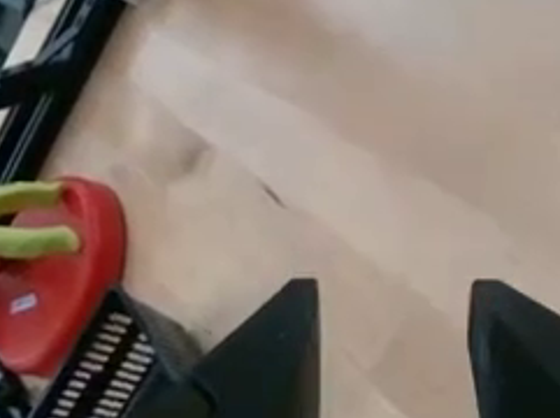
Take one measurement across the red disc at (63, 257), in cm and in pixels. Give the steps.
Physical size: about 14.0 cm
Endpoints: (19, 373), (92, 185)
Size in pixels = sqrt((92 - 19)^2 + (373 - 185)^2) = 202 px
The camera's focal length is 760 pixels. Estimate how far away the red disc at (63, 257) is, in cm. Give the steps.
Distance from the camera = focal length * physical size / size in pixels = 760 * 14.0 / 202 = 52.7 cm
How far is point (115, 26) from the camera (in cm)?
64.1
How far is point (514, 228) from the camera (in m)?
0.33
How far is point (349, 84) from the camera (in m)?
0.42
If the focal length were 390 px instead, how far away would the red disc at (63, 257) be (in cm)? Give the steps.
Distance from the camera = focal length * physical size / size in pixels = 390 * 14.0 / 202 = 27.0 cm
